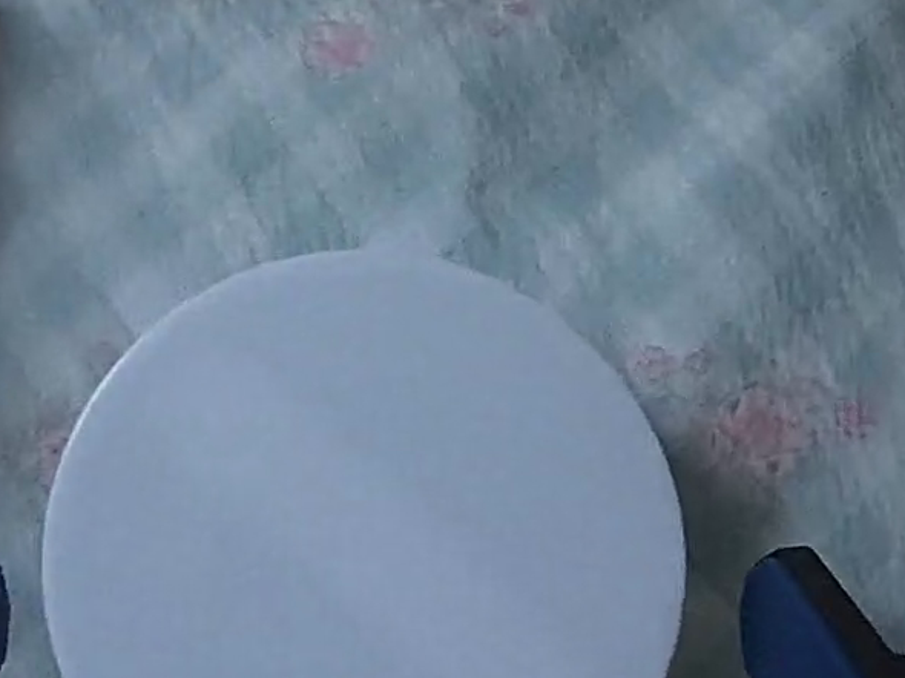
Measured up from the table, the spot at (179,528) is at 0.04 m.
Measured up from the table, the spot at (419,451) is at 0.04 m.
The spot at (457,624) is 0.04 m above the table.
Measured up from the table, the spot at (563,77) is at 0.00 m.
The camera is 0.14 m above the table.
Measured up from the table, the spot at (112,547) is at 0.04 m.
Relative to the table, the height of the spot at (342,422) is 0.04 m.
